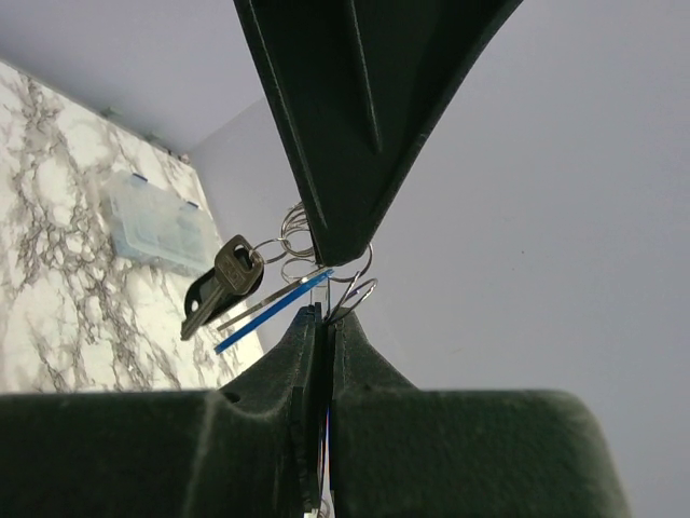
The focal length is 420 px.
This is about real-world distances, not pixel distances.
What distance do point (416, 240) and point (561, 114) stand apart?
12.28 inches

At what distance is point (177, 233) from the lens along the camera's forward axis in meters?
0.67

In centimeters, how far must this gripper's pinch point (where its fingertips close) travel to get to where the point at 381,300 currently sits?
60.3

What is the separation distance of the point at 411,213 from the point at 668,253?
38.9 centimetres

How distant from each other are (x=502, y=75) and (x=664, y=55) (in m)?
0.24

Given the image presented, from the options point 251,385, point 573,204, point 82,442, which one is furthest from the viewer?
point 573,204

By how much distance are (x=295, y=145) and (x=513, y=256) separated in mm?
635

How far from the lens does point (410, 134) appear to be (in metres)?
0.11

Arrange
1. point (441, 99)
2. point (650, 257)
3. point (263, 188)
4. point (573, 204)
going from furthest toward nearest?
1. point (263, 188)
2. point (573, 204)
3. point (650, 257)
4. point (441, 99)

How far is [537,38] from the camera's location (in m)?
0.72

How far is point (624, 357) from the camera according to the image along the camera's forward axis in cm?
59.7

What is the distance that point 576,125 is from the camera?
26.66 inches

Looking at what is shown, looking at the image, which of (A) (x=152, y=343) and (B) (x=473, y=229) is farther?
(B) (x=473, y=229)

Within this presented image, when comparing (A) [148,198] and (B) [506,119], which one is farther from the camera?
(B) [506,119]

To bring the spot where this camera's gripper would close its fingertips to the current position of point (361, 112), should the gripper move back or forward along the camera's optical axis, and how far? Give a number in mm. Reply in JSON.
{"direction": "back", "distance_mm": 40}

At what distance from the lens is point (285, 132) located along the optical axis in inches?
4.20

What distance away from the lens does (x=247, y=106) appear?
3.051ft

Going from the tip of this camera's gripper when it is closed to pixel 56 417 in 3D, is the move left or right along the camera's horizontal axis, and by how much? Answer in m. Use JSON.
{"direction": "left", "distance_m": 0.018}

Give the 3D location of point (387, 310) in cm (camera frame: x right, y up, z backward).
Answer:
(6.8, -8.4, -73.8)

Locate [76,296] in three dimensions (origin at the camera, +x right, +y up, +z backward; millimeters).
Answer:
(-322, -40, -494)

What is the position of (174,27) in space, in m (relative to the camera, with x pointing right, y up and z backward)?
(-0.295, 0.397, -0.707)

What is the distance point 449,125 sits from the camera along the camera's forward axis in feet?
2.48

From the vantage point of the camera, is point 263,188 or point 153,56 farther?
point 263,188

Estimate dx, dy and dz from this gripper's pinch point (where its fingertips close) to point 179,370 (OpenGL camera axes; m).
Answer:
(-0.228, -0.131, -0.434)

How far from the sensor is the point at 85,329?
0.48 meters

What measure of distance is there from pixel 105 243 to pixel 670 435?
0.81 m

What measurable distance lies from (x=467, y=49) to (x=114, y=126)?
802 millimetres
